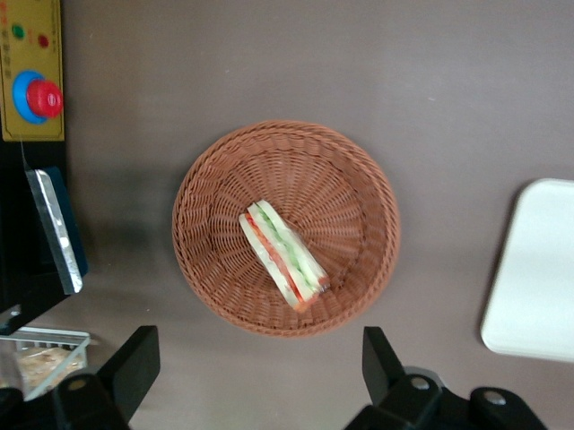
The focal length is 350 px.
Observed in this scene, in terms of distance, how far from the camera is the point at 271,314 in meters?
0.504

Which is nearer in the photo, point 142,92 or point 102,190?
point 142,92

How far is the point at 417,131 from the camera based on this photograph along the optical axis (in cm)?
45.8

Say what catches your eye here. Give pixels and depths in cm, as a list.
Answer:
- sandwich (282, 254): 41.9 cm
- basket (286, 229): 43.8 cm

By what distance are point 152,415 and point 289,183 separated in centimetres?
47.9

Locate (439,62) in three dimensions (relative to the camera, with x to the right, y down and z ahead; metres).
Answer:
(0.189, -0.198, 0.435)

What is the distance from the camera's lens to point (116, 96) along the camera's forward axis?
467 mm

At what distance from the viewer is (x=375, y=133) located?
1.515ft

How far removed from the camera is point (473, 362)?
0.543 metres

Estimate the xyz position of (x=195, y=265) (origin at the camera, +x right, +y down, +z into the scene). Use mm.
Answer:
(-130, 63, 478)

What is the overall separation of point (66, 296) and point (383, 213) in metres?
0.455

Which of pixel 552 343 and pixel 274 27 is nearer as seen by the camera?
pixel 274 27

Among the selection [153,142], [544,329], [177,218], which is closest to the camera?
[177,218]

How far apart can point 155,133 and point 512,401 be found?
48.5 centimetres

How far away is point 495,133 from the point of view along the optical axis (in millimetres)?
453

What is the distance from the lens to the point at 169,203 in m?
0.503

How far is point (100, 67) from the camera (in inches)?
18.05

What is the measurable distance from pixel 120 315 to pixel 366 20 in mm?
559
